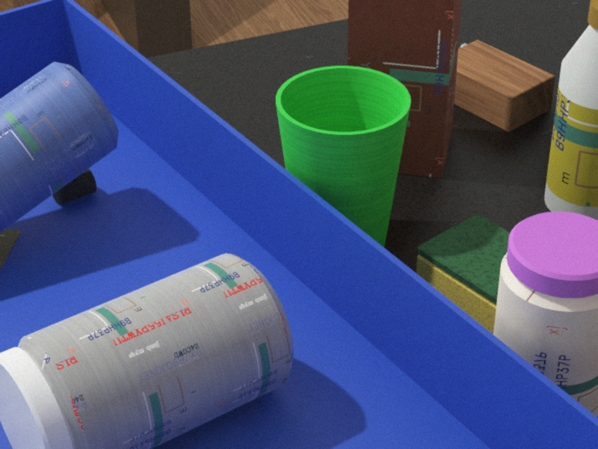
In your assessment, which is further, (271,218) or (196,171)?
(196,171)

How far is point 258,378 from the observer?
702mm

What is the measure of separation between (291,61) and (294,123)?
0.299 meters

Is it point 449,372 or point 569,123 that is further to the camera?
point 569,123

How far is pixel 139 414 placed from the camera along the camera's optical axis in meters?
0.662

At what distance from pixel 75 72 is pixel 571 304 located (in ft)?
1.168

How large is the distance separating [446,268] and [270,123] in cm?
24.9

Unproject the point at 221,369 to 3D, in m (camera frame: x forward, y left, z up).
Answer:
(0.684, 0.041, -0.076)

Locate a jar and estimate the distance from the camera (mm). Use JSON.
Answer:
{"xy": [553, 300], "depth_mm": 666}

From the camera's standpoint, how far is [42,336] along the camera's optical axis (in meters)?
0.668

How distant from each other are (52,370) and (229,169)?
0.251 m

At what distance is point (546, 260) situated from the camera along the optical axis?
0.666 meters

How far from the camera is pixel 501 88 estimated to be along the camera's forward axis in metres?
0.974

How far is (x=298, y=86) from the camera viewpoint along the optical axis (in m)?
0.829

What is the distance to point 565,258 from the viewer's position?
0.667 m

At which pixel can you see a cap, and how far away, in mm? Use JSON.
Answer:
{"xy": [76, 188], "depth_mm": 896}

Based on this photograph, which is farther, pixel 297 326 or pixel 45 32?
pixel 45 32

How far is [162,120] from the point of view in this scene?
92.5 centimetres

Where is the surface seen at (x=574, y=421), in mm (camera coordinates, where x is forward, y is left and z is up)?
(639, -135, -96)
